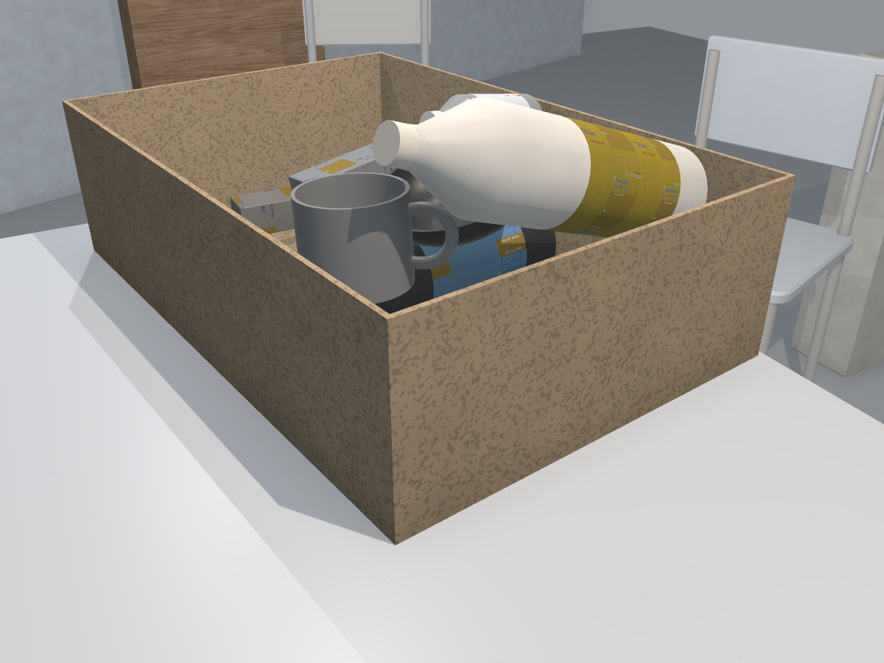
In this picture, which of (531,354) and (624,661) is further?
(531,354)

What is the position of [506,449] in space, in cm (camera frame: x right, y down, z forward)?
(4.5, 8.3, 60.5)

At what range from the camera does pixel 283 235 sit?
1.015 metres

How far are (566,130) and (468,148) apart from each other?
0.303 ft

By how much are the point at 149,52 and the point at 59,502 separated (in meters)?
2.877

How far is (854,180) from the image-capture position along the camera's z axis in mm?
1915

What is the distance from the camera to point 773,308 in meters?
1.749

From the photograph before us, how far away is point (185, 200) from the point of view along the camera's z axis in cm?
69.4

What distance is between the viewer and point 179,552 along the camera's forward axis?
0.565 meters

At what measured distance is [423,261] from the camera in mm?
659

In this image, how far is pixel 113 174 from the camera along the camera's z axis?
32.74 inches

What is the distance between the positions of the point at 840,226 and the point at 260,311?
67.43 inches

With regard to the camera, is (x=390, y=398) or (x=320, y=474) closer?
(x=390, y=398)

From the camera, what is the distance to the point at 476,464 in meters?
0.590

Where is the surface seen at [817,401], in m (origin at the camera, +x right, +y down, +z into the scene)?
(0.312, 0.058, 0.719)

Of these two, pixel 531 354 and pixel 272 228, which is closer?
pixel 531 354

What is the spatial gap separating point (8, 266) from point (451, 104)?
51.8 centimetres
